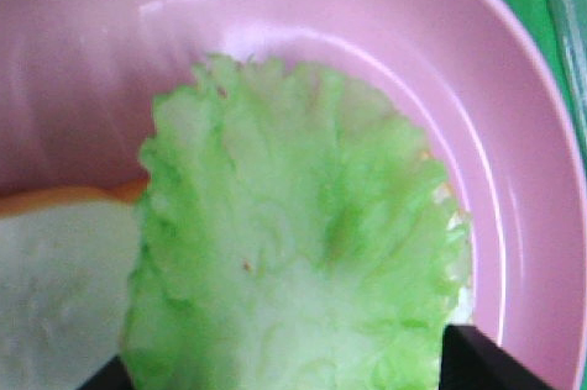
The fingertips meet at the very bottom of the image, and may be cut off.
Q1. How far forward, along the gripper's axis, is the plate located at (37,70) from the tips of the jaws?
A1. about 21 millimeters

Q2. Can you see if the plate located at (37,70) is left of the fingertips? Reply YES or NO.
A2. YES

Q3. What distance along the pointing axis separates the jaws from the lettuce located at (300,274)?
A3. about 23 millimeters

